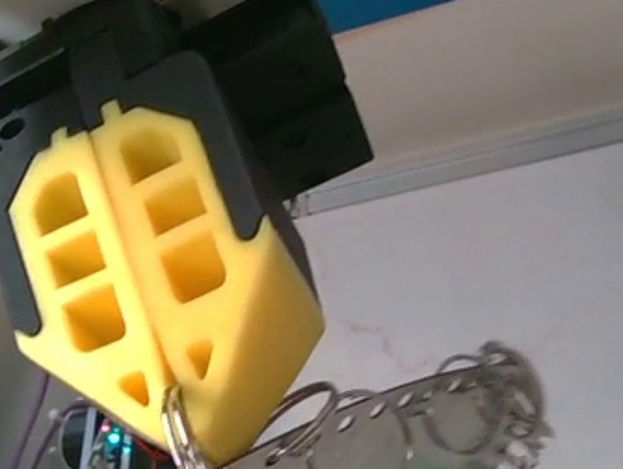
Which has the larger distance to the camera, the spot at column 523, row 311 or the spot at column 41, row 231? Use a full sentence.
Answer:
In terms of distance to the camera, between the spot at column 523, row 311 and the spot at column 41, row 231 the larger belongs to the spot at column 523, row 311.
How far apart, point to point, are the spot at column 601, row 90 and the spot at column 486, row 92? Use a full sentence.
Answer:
The distance separating the spot at column 601, row 90 and the spot at column 486, row 92 is roughly 12.1cm.
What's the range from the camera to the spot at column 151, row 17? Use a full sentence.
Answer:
In camera coordinates, the spot at column 151, row 17 has a depth of 13.9cm.
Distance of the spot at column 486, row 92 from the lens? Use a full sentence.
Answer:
Along the camera's viewing axis, the spot at column 486, row 92 is 79.2cm out.
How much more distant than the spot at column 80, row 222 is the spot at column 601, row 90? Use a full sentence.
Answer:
The difference in camera distance, the spot at column 601, row 90 minus the spot at column 80, row 222, is 68.2cm.
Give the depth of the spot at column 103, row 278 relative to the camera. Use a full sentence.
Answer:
The camera sees the spot at column 103, row 278 at a depth of 12.3cm.
